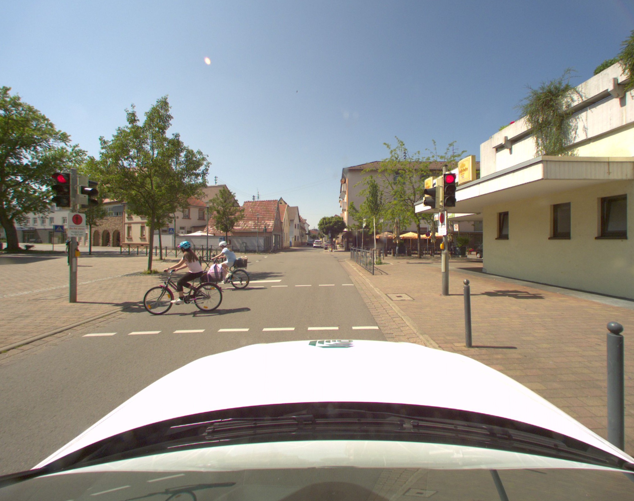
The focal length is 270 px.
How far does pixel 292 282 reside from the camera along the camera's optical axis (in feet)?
31.4

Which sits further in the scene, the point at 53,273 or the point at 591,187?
the point at 53,273

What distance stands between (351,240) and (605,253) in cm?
3443

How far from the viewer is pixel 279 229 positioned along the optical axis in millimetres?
42796

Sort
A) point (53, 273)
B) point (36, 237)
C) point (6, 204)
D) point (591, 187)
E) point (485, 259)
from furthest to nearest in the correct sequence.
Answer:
point (36, 237), point (6, 204), point (53, 273), point (485, 259), point (591, 187)

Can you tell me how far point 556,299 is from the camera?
583 centimetres

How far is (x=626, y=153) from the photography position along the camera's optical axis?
573 centimetres

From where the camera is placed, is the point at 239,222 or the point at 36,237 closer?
the point at 239,222

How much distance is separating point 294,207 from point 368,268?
1999 inches

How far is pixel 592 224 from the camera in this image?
6.52 m

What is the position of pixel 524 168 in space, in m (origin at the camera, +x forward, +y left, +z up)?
(6.06, -4.85, 1.90)

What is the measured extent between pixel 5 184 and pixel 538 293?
41810mm

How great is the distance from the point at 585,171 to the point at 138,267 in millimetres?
19880

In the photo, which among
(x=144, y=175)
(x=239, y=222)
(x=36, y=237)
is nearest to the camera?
(x=144, y=175)

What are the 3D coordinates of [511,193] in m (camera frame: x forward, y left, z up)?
(7.80, -5.81, 1.67)

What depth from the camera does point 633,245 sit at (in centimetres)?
567

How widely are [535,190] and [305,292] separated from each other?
276 inches

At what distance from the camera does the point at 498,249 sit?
32.8 feet

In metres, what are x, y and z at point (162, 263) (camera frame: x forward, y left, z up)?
(19.36, 10.71, -0.84)

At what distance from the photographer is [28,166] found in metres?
28.3

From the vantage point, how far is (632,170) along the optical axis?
5.60 metres

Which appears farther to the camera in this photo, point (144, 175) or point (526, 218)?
point (144, 175)

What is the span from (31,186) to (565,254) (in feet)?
160
